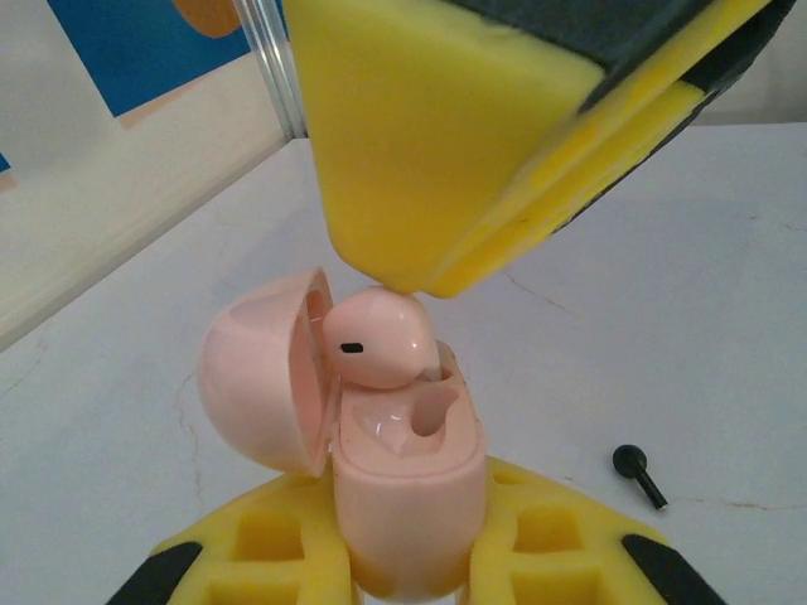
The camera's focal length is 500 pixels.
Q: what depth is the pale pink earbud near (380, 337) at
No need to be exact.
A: 3in
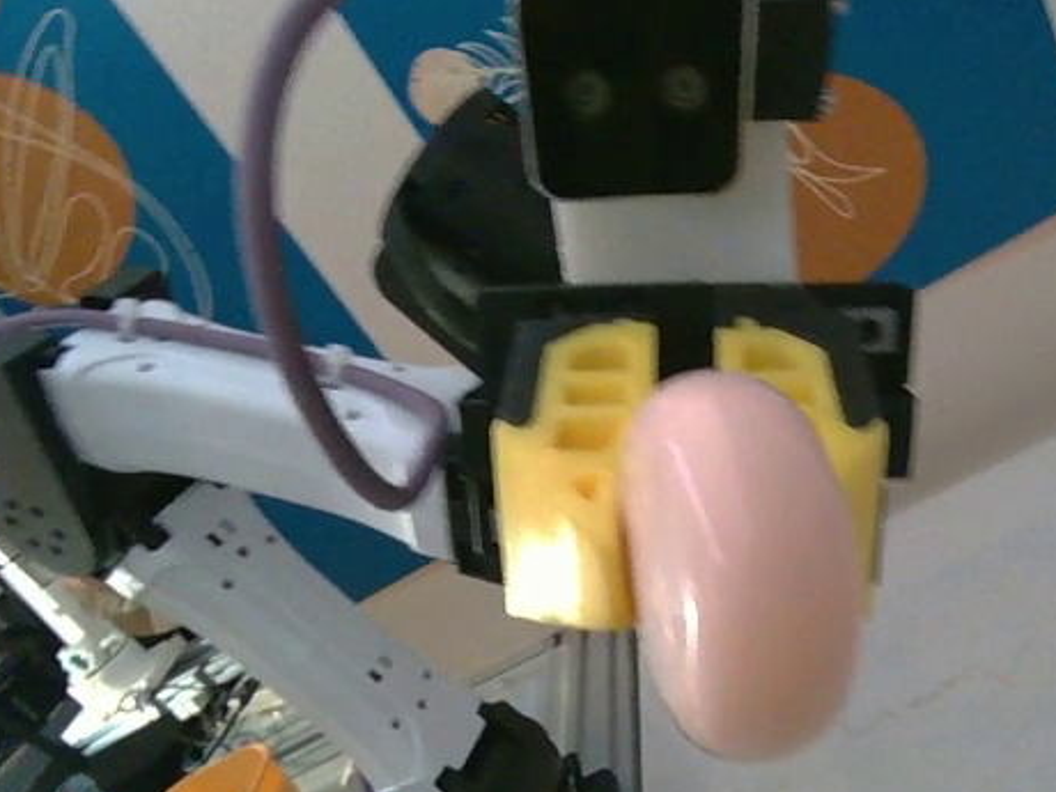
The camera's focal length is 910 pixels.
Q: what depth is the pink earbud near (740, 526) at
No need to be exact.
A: 4in
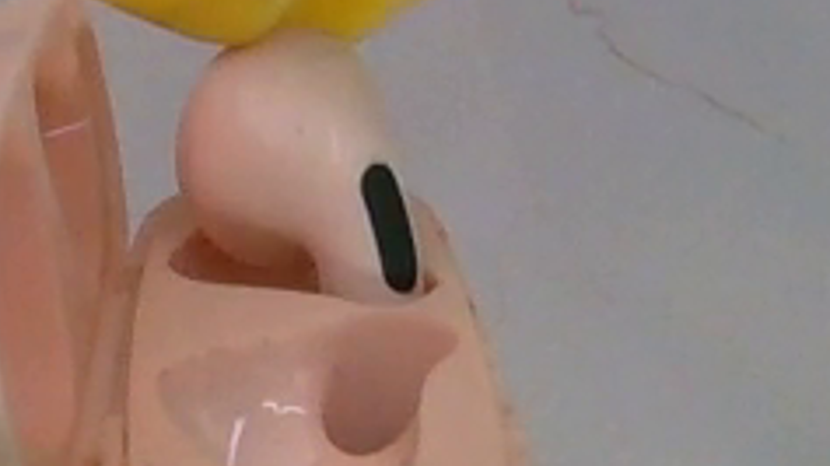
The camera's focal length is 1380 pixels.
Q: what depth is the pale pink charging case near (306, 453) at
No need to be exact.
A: 3in
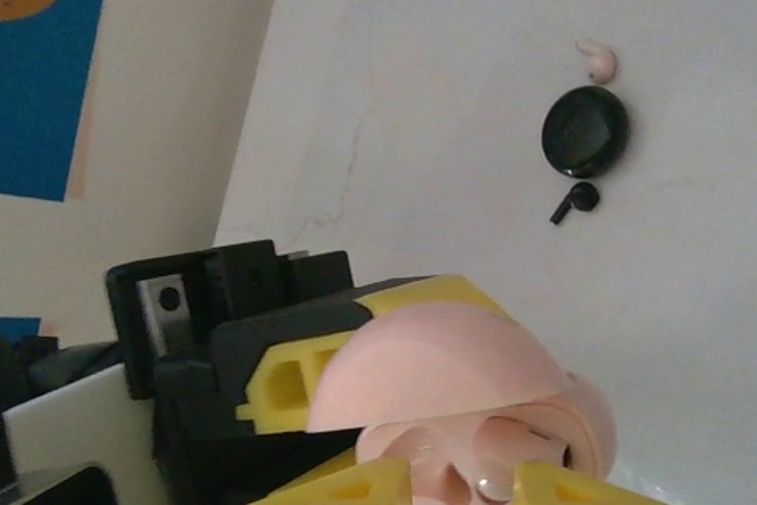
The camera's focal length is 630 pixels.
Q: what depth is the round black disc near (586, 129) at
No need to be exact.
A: 13in
